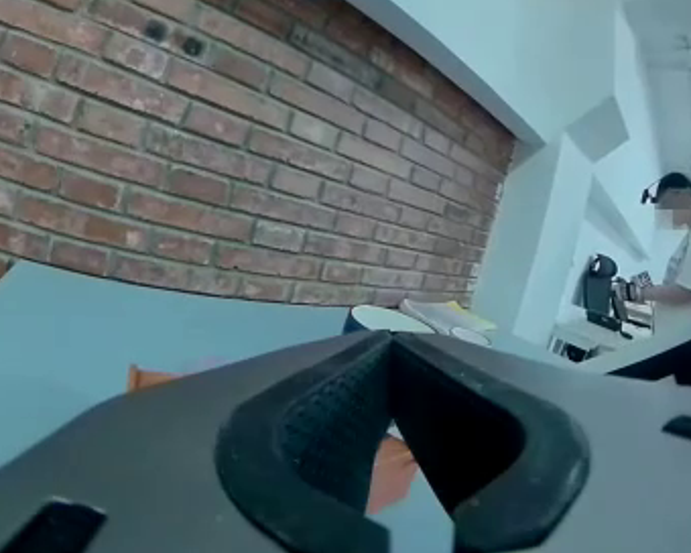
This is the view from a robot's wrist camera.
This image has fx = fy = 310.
**Question:** Has pixel column 301, row 51 got more than 80 centimeters of space between it and the camera?
**Answer:** nope

**Question:** Pixel column 287, row 82 is how far from the camera? In cm, please.
**Answer:** 52.1 centimeters

**Question:** Roughly how much farther back than pixel column 350, row 17 is pixel column 421, row 301? In cm, please.
**Answer:** 44.4 centimeters

**Question:** Depth of pixel column 313, row 157 from the viewer? In cm, please.
**Answer:** 61.3 centimeters

**Question:** Okay, pixel column 163, row 173 versus pixel column 456, row 295: which one's closer to the camera?
**Answer:** pixel column 163, row 173

**Question:** Judging from the image, how far is pixel column 350, row 17 from pixel column 163, row 173? In cm, please.
**Answer:** 51.0 centimeters

